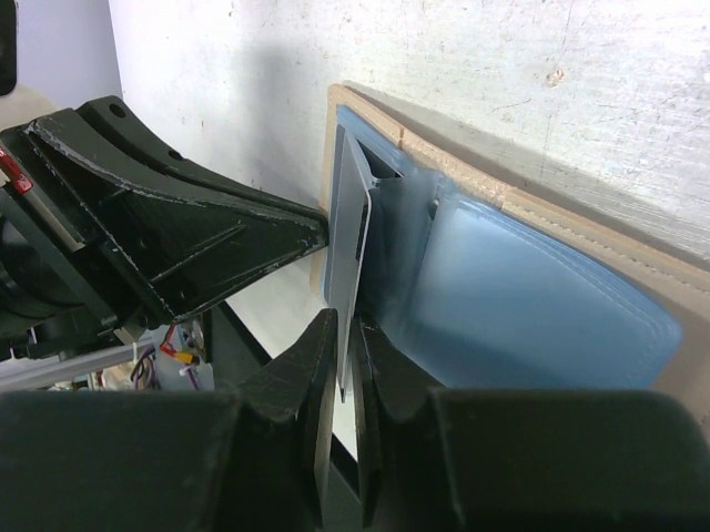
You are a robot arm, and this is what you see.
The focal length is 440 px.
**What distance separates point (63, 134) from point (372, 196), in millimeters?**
123mm.

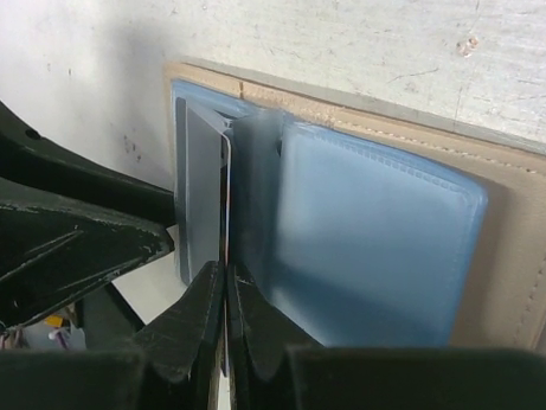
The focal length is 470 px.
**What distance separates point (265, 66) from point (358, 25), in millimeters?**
40mm.

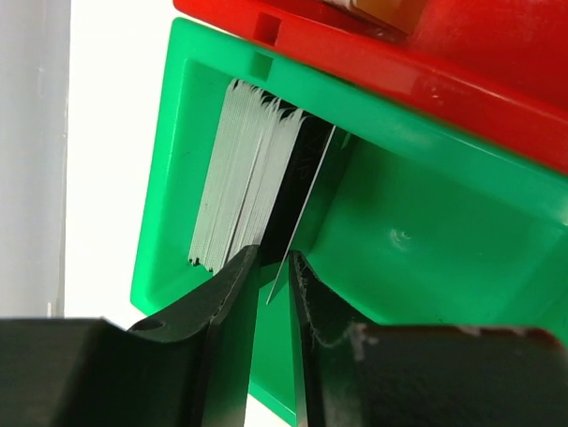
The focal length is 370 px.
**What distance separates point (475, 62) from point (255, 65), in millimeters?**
87mm.

